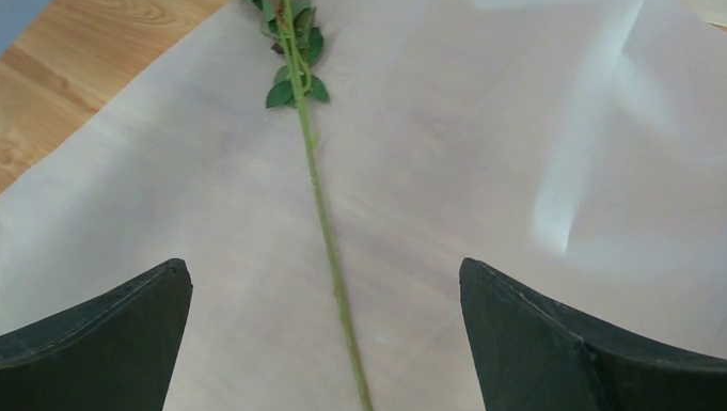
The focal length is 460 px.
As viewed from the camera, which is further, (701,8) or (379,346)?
(701,8)

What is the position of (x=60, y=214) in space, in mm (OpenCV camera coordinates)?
(-268, 7, 381)

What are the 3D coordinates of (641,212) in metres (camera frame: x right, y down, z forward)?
(0.173, 0.005, 0.300)

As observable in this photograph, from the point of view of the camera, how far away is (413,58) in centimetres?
39.1

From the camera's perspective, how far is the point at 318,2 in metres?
0.434

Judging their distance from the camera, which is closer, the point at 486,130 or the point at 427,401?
the point at 427,401

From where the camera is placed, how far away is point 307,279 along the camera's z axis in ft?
1.074

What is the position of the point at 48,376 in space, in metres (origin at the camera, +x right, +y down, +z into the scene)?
(-0.052, 0.028, 0.070)

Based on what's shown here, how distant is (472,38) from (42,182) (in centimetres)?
40.4

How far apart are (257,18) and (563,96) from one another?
282 millimetres

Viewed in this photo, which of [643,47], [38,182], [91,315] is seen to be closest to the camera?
[91,315]

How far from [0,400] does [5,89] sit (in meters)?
0.538

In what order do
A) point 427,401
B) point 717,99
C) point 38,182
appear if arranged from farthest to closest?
point 38,182 > point 717,99 > point 427,401

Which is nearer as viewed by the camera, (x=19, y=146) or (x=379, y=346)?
(x=379, y=346)

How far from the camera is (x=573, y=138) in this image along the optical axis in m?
0.341

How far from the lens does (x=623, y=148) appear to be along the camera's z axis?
0.324 metres

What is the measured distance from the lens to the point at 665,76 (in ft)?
1.096

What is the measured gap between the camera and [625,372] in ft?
0.228

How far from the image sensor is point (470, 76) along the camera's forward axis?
37.5 centimetres

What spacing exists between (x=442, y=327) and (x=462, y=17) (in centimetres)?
26.1

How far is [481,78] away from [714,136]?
0.155 meters

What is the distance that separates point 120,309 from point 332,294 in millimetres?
230

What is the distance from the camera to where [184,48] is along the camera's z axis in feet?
1.435
